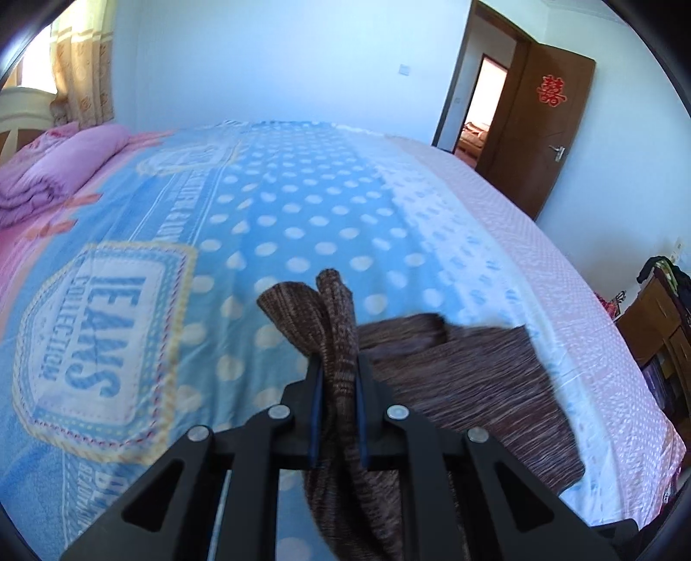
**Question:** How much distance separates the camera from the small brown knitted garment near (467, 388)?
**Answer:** 24.9 cm

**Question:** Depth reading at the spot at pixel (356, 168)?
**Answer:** 63.1 cm

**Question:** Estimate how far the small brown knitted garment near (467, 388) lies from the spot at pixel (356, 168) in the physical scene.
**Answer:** 58.1 cm

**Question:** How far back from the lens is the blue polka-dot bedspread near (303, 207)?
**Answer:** 45.4 cm

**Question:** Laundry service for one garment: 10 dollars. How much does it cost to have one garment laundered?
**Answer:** 10 dollars

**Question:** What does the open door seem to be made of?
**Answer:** It seems to be made of wood.

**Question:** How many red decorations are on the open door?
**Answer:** One

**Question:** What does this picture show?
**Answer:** A black gripper holds part of a dark brown garment above a bed with a blue patterned cover, in a bedroom with an open door.

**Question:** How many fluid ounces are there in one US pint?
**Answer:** 16 fluid ounces

